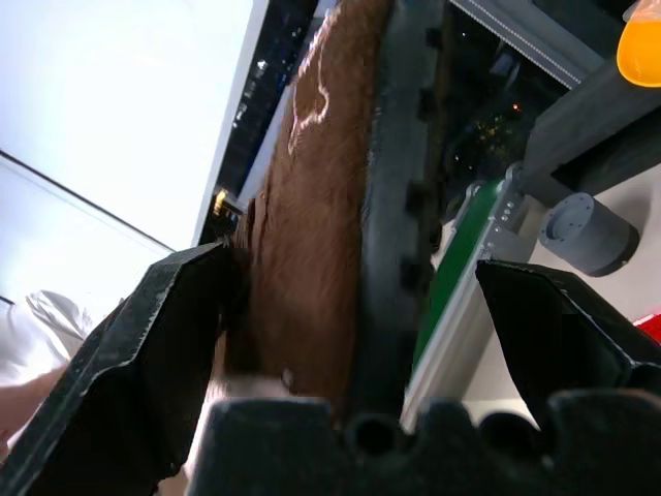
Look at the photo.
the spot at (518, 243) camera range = 51.8 centimetres.
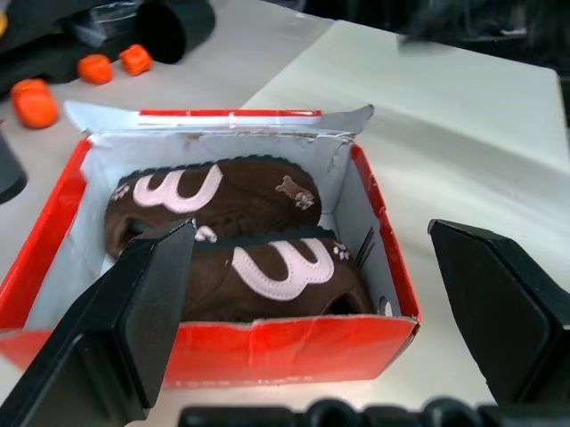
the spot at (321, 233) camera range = 23.6 centimetres.
